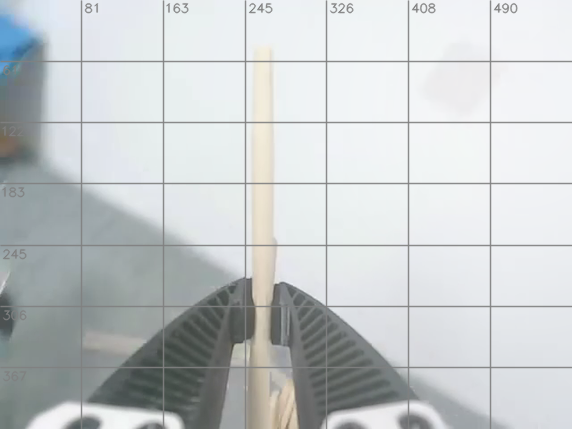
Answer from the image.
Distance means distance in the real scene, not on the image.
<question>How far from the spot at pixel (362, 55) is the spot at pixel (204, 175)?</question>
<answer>26.3cm</answer>
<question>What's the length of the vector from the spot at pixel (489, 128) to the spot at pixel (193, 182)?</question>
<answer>37.6cm</answer>
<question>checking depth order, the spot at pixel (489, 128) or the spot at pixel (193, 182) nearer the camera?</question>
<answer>the spot at pixel (489, 128)</answer>
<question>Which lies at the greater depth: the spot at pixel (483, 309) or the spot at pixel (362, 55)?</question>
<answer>the spot at pixel (483, 309)</answer>
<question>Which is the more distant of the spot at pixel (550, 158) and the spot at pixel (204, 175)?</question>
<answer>the spot at pixel (204, 175)</answer>
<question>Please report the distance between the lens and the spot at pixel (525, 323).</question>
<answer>48.8cm</answer>
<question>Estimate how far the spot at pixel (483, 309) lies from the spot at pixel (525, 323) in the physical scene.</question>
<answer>4.9cm</answer>
